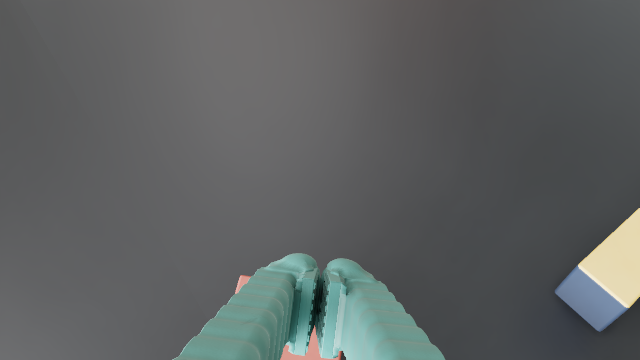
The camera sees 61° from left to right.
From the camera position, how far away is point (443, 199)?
1.822 ft

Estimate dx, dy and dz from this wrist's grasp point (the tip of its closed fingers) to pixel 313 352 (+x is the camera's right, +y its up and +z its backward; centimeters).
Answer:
(-0.3, -4.8, -6.3)

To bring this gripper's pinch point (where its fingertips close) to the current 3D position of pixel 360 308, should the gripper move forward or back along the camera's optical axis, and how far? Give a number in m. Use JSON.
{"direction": "back", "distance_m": 0.063}

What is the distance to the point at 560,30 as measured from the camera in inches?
30.35

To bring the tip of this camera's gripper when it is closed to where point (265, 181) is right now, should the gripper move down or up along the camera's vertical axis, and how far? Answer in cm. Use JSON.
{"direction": "up", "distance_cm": 6.5}

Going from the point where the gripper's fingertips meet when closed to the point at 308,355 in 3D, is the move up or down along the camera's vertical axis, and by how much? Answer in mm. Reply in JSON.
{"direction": "down", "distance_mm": 49}

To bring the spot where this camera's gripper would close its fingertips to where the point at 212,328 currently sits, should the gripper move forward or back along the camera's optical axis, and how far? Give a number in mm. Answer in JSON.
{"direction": "back", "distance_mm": 122}

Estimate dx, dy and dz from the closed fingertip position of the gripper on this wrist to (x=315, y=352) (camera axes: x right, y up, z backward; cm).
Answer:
(-0.2, -4.8, -6.4)

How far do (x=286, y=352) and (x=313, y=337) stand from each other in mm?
21

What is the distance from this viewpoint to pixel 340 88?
2.128 ft

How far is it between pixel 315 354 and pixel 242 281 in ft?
0.24

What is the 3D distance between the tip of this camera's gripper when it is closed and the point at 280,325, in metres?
0.08

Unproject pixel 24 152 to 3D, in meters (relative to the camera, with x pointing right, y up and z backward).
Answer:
(-0.297, 0.028, -0.543)

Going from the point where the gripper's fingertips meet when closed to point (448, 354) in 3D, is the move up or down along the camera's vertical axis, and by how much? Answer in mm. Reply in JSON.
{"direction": "down", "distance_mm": 79}

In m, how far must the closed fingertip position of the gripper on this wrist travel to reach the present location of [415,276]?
0.22

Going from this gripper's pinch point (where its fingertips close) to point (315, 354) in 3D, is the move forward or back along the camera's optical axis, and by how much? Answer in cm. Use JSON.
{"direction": "forward", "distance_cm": 6.3}

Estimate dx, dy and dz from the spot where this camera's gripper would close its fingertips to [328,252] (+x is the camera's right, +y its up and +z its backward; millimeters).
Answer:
(9, -1, -207)

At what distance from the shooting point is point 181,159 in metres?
0.56

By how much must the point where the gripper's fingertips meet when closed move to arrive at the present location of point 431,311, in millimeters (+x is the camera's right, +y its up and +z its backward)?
(99, -49, -179)
